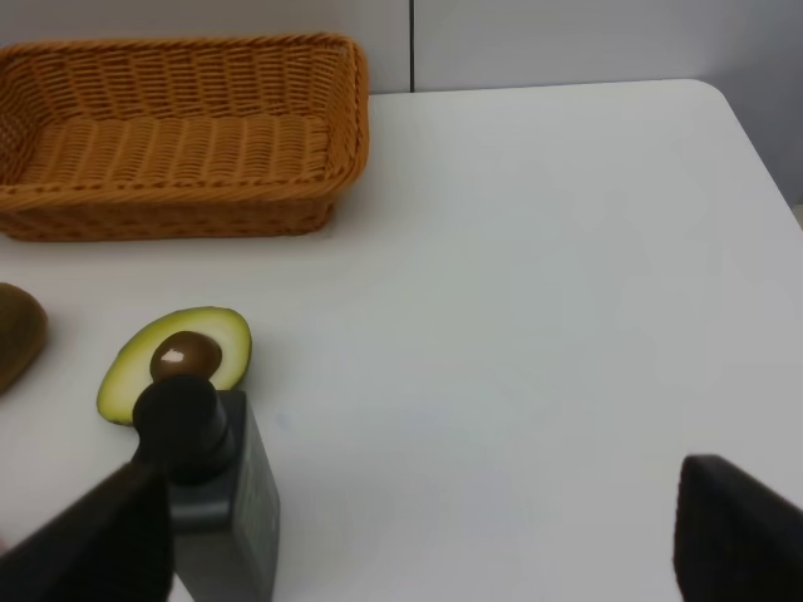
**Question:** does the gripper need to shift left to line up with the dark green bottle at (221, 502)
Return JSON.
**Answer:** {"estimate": true}

